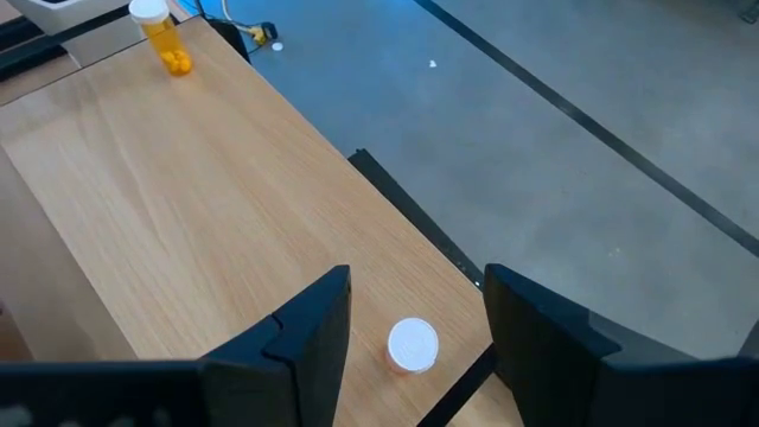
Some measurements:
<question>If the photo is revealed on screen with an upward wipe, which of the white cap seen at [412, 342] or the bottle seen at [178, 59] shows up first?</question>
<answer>the white cap</answer>
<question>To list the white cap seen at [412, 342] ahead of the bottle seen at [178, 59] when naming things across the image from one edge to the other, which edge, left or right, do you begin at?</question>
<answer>right</answer>
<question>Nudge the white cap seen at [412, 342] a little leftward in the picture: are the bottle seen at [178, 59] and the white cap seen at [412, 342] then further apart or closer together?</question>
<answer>closer together</answer>
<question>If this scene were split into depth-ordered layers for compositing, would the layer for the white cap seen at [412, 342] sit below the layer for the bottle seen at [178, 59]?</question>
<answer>no</answer>
